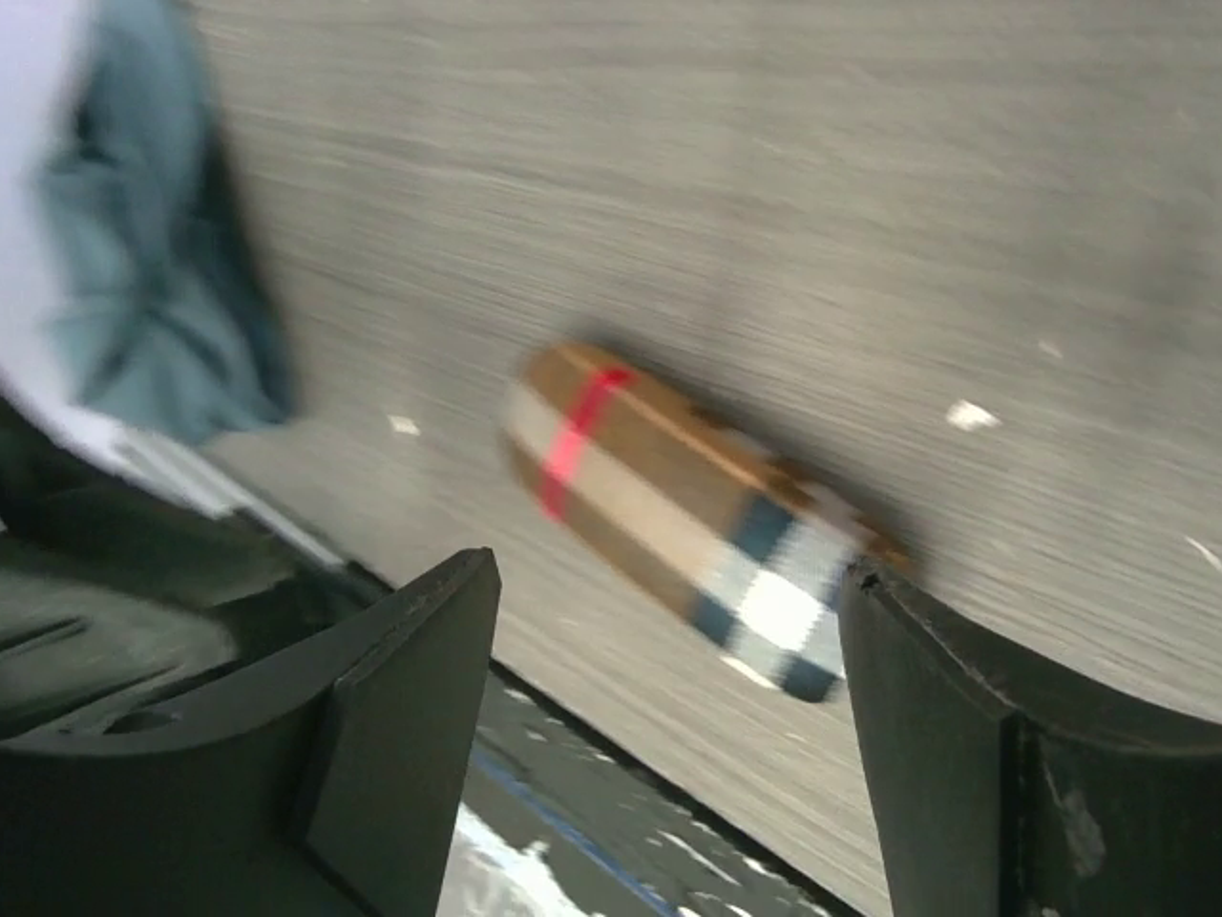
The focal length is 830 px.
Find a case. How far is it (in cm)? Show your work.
Location: (690, 509)
Opposite edges: (636, 584), (753, 436)
Size in pixels = √((753 - 636)² + (584 - 436)²) = 189 px
Real size ≈ 6.0 cm
Depth = focal length × real size / size in pixels = 830 × 6.0 / 189 = 26.3 cm
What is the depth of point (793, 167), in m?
0.233
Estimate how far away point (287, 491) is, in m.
0.508
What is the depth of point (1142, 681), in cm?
21.1
